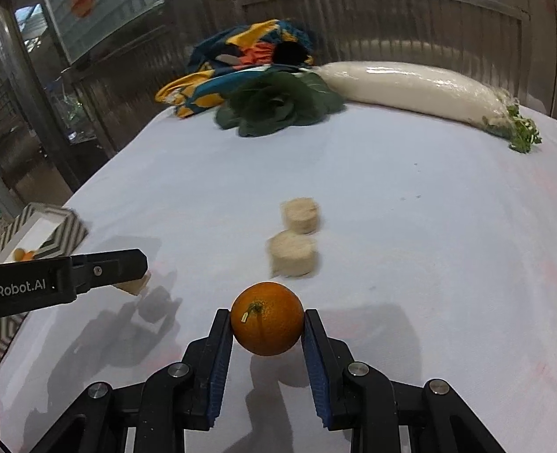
i need the depth for point column 375, row 195
In millimeters, please. Tell me briefly. Answer: I'd estimate 218 mm.
Point column 433, row 229 vs point column 236, row 447: how much deeper into the scene is the first? In millimeters, please. Tell me briefly. Answer: Depth difference is 77 mm.
How distant is point column 68, row 299 from the orange at column 267, row 318? In millimeters, please. Tell me briefly. Answer: Roughly 83 mm.
Let me know the depth of the orange at column 267, row 318. In millimeters, please. Tell me briefly. Answer: Roughly 102 mm from the viewpoint.
Depth to point column 127, row 262, please. In millimeters, please. Tell me briefly. Answer: Depth: 140 mm.
Looking at this photo, what's the depth of point column 68, row 299? In millimeters, please. Tell me briefly. Answer: Estimated at 82 mm.
Next: point column 247, row 121 or point column 334, row 176, which is closer to the camera? Tell me briefly. Answer: Closer: point column 334, row 176
